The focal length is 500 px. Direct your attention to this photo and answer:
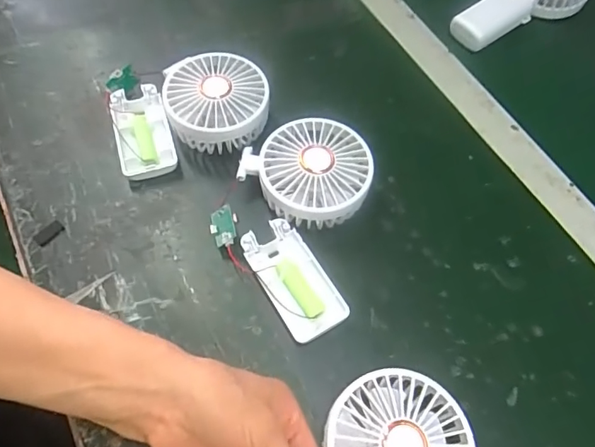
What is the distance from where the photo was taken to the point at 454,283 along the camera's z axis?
0.383 m

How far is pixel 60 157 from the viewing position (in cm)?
42.6

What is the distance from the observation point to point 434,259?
393 millimetres

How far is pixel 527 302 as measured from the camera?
1.245 ft

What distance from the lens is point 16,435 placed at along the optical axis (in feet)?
1.150

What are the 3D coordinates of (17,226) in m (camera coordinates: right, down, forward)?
(-0.221, 0.002, 0.392)

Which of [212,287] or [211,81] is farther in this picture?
[211,81]

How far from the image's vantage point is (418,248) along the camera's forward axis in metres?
0.396

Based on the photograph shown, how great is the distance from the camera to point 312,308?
356 millimetres

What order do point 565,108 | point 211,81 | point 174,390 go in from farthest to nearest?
point 565,108
point 211,81
point 174,390

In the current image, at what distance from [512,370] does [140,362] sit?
0.836 ft

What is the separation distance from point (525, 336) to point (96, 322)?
0.297 meters

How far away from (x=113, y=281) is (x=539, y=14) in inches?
20.55

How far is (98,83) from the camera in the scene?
1.536 feet

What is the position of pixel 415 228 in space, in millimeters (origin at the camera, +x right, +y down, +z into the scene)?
(97, 4, 406)

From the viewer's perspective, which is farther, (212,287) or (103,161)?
(103,161)

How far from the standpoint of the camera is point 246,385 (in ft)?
0.916

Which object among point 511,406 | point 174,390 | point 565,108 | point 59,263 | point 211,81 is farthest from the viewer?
point 565,108

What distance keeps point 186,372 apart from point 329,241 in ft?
0.547

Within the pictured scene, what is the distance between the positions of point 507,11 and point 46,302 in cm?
52.1

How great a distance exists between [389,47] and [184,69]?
21.1 cm

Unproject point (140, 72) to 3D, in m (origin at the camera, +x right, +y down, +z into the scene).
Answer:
(-0.145, -0.140, 0.459)
